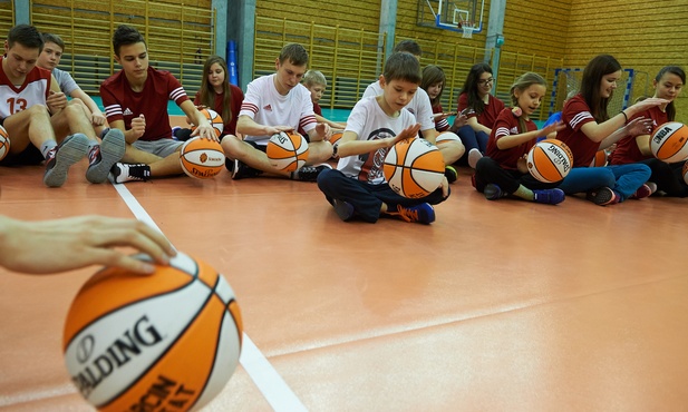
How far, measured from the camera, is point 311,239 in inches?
111

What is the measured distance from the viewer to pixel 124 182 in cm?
403

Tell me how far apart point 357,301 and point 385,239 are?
97cm

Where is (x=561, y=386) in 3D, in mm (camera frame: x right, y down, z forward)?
(604, 503, 1490)

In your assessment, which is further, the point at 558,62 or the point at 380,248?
the point at 558,62

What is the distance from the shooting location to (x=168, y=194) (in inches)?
147

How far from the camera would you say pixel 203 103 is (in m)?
5.52

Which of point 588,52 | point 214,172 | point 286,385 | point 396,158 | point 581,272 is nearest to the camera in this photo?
point 286,385

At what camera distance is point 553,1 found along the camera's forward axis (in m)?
17.0

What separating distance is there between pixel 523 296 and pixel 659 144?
328cm

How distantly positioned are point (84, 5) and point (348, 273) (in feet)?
37.7

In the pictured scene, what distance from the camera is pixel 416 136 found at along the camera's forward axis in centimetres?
332

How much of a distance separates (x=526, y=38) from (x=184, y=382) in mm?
17959

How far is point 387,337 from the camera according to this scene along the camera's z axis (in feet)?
5.67

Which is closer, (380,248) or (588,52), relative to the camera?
(380,248)

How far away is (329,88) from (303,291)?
12.7 meters

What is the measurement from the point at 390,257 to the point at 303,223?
0.74m

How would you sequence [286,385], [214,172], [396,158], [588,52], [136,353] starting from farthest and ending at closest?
1. [588,52]
2. [214,172]
3. [396,158]
4. [286,385]
5. [136,353]

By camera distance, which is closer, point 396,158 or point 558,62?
point 396,158

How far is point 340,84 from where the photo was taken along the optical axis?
14500mm

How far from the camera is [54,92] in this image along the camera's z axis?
436 centimetres

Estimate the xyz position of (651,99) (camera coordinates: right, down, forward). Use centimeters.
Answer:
(254, -88, 443)

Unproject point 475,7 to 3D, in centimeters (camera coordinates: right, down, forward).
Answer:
(378, -572, 1541)
